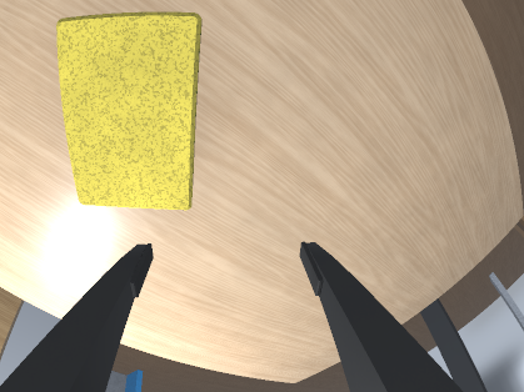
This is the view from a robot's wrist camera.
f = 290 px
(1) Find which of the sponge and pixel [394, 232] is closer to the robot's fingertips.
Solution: the sponge
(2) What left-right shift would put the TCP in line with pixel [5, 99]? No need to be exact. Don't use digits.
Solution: left by sixteen centimetres
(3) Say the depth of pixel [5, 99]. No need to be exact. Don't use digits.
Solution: sixteen centimetres
